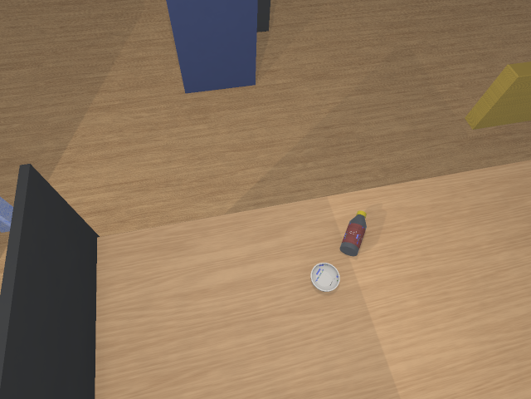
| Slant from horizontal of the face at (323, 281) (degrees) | 1 degree |
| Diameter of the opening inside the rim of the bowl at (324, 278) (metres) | 0.078 meters |
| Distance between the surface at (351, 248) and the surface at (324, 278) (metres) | 0.116 meters |
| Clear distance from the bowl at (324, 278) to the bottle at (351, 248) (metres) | 0.060 meters |
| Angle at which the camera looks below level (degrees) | 60 degrees |
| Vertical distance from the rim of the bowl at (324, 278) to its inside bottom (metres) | 0.021 meters |
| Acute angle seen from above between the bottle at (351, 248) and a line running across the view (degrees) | 65 degrees |
